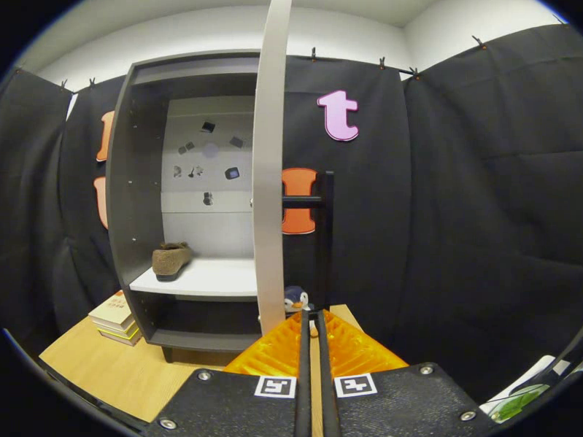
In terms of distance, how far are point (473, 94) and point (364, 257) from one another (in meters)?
0.979

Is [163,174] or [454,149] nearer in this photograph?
[163,174]

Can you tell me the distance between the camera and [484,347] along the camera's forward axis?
0.601m

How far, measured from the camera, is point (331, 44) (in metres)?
0.953

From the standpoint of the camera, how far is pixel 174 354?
1.764 feet

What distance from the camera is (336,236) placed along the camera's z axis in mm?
1003

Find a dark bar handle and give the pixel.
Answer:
[324, 233]

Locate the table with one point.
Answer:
[125,372]

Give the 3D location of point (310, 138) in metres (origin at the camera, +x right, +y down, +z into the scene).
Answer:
(0.076, -0.381, 0.947)

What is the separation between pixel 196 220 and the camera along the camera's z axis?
2.342 feet

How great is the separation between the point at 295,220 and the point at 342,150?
396 mm

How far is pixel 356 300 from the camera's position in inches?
41.10

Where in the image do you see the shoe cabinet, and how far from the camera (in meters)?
[133, 182], 0.504 meters

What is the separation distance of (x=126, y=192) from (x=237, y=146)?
15.06 inches

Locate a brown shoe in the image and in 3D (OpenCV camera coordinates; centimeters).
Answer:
[170,259], at (-28.8, 11.1, 50.9)

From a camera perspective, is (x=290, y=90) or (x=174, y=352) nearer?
(x=174, y=352)

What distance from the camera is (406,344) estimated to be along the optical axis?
101.8cm

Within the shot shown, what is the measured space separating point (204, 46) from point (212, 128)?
763mm

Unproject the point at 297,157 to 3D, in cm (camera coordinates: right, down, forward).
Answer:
(2.2, -28.6, 95.6)

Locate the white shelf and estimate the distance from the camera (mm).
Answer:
(206,280), 532 mm

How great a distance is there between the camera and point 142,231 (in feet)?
1.846

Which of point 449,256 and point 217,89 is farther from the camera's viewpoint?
point 449,256
